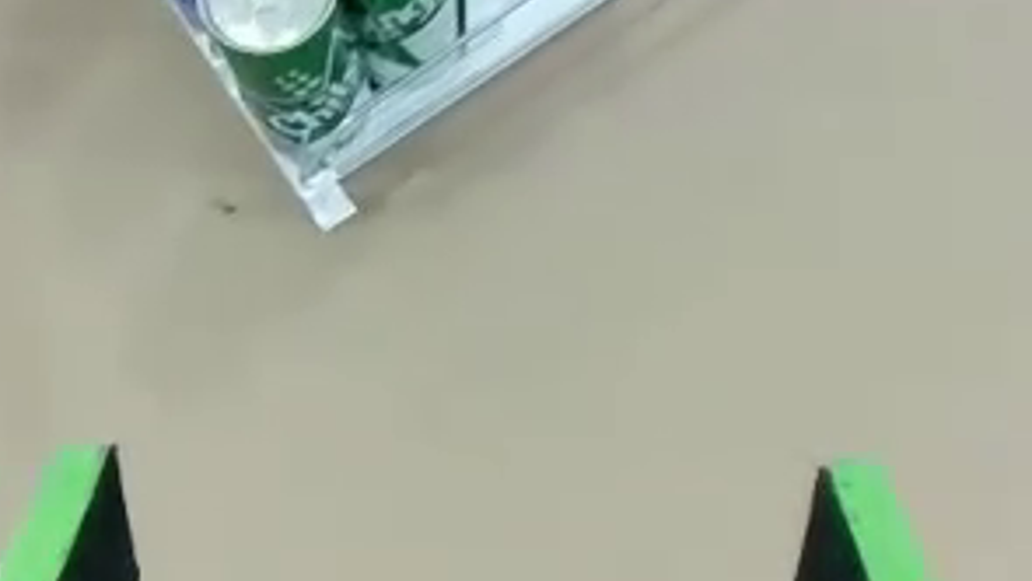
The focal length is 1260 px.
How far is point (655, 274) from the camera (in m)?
0.557
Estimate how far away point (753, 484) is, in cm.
52.6
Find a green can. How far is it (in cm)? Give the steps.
Pixel: (274, 15)
Endpoints: (221, 52), (342, 16)
Size in the image = √((342 − 221)² + (52 − 16)²) = 126 px
True size ≈ 4.6 cm
Depth = focal length × true size ÷ size in the image = 1260 × 4.6 ÷ 126 = 46.0 cm
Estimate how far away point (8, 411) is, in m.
0.553
